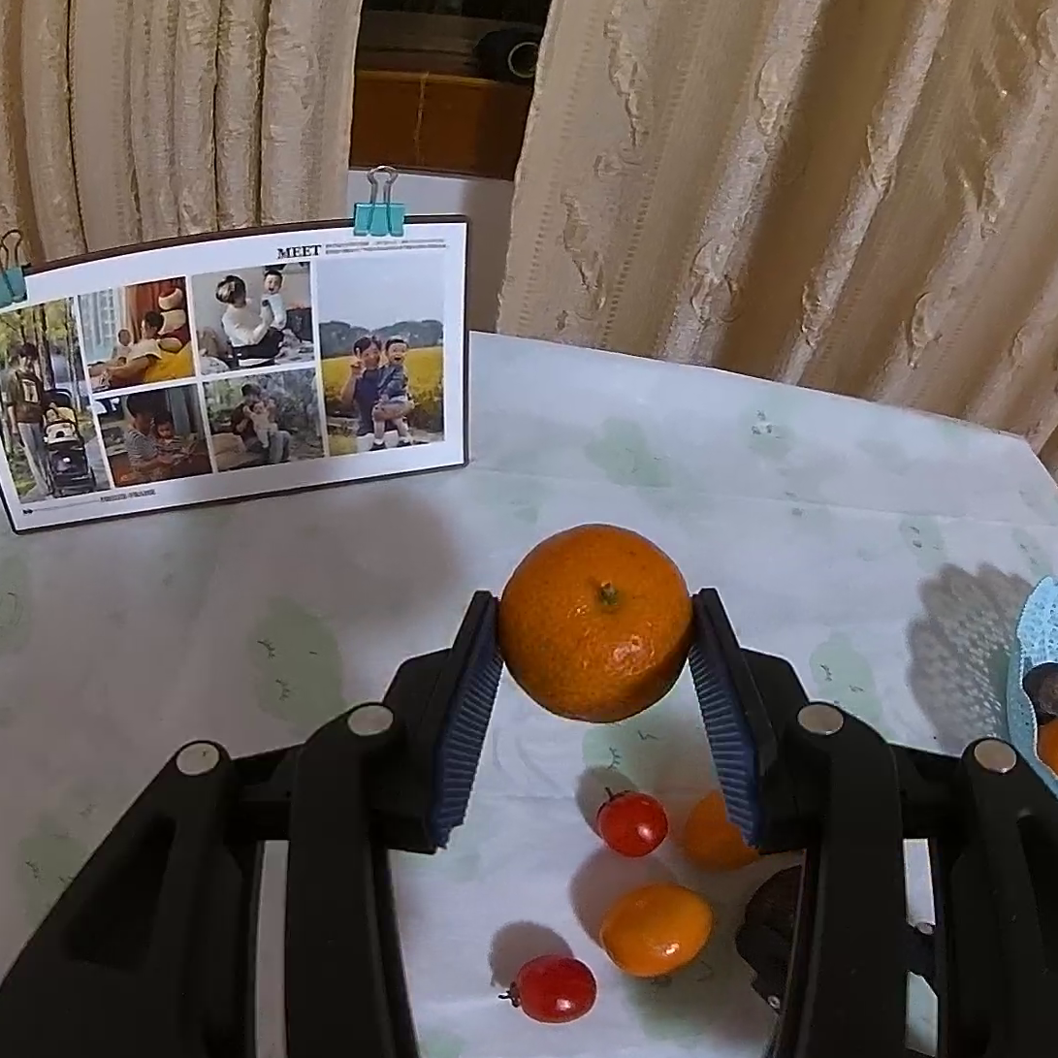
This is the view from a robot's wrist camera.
Which side of the dark brown fruit near (1050, 687), left or right from the camera's view, is farther from the red tomato near (630, 822) for a hand to reach in?

Right

If the dark brown fruit near (1050, 687) got shoved away from the red tomato near (630, 822), would it move to the right from the camera's view?

Yes

Suppose a sound pulse were emitted from the camera. Which would it hit sooner, the red tomato near (630, 822) or the orange near (593, 608)?

The orange

Were the photo printed and hung upside down on a wall, which of the red tomato near (630, 822) or the orange near (593, 608) would be seen nearer the ceiling?

The red tomato

If you spun the picture half a turn, which of the orange near (593, 608) or the red tomato near (630, 822) would sit higher in the frame?

The red tomato

